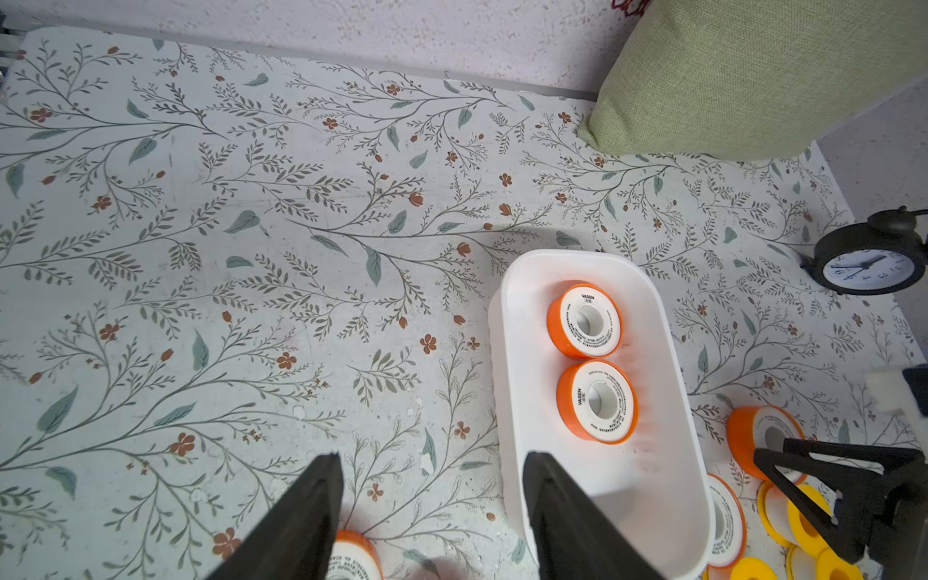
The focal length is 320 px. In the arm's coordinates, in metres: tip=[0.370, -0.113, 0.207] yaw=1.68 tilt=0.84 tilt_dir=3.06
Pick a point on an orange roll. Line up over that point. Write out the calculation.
Orange roll: at (759, 426)
Where the gripper would land: (394, 433)
Gap right in the picture: about 0.368 m
Gap up in the picture: about 0.004 m
Picture right, in the arm's axes = (cos(yaw), sin(yaw)) = (cos(1.68), sin(1.68)) = (-0.109, 0.994)
Picture up, in the arm's axes = (-sin(yaw), cos(yaw)) = (-0.994, -0.109)
Move = gap right * picture right + gap up * picture up = 0.368 * (-0.109, 0.994) + 0.004 * (-0.994, -0.109) = (-0.044, 0.365) m
Target = tip + move = (0.370, -0.113) + (-0.044, 0.365) = (0.326, 0.252) m
Distance to move = sqrt((-0.044)^2 + 0.365^2) = 0.368 m
Lined up before the move (within 0.02 m)? 0.368 >= 0.02, so no
